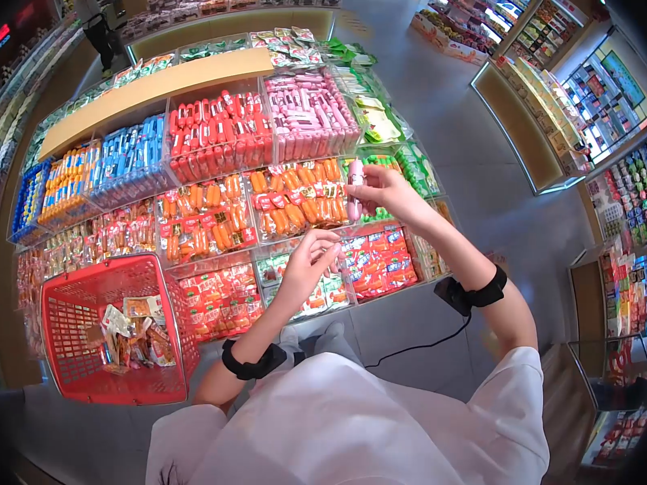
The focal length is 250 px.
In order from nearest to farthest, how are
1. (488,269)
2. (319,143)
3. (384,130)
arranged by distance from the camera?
(488,269) < (319,143) < (384,130)

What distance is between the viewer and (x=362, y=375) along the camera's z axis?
39.5 cm

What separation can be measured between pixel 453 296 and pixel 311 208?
435 mm

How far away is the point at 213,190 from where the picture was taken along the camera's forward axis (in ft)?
2.006

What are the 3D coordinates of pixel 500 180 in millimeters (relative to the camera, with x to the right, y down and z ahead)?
(1730, -599, 1928)

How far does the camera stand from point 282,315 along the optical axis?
1.057ft

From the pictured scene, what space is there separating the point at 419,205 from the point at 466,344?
849mm

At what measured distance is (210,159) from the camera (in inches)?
21.30

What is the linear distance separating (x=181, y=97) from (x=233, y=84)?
16.1cm

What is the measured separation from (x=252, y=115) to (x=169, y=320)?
1.725ft

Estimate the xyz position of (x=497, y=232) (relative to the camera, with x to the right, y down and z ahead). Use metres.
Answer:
(1.586, -0.091, 1.864)

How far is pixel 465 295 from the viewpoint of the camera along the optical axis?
0.967 ft

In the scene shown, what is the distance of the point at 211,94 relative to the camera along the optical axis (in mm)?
568

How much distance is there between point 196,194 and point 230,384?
1.607 feet

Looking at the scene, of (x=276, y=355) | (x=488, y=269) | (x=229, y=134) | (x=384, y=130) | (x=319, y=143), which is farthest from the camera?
(x=384, y=130)

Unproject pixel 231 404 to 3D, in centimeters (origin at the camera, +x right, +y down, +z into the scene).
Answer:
(-14.2, 25.5, 31.2)

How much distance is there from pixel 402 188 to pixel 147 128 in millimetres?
690

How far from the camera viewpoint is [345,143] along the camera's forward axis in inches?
25.26

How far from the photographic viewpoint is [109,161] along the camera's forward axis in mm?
483

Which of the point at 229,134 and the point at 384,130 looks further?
the point at 384,130

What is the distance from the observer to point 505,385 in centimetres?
19.7

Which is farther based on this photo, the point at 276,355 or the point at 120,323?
the point at 120,323
